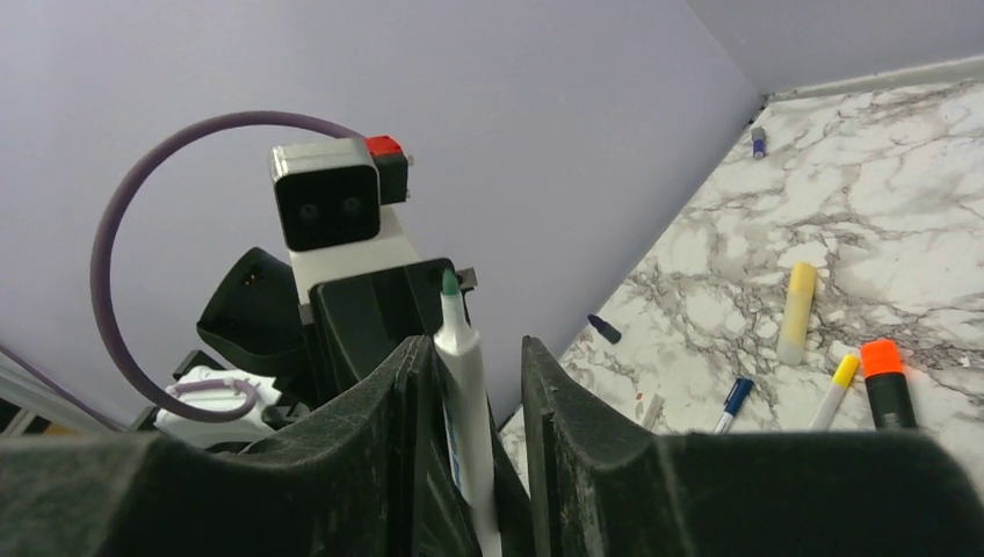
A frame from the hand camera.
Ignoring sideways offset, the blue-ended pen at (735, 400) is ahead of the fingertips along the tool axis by 15.1 centimeters.
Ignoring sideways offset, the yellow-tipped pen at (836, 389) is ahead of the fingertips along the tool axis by 12.4 centimeters.
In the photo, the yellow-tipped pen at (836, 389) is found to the right of the gripper.
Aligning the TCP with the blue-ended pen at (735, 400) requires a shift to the right.
